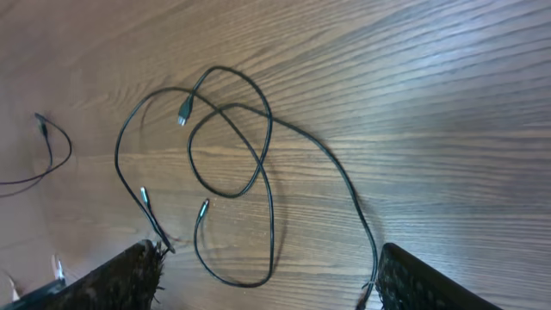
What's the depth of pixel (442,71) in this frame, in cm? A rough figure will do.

Depth: 26 centimeters.

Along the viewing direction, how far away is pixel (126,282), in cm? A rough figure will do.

I'd say 7 centimeters.

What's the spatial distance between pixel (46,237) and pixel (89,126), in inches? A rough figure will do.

They're about 19 inches apart.

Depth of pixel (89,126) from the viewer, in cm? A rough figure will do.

About 60 centimeters.

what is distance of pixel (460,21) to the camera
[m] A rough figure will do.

Depth: 0.24 meters.

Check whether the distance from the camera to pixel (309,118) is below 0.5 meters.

yes

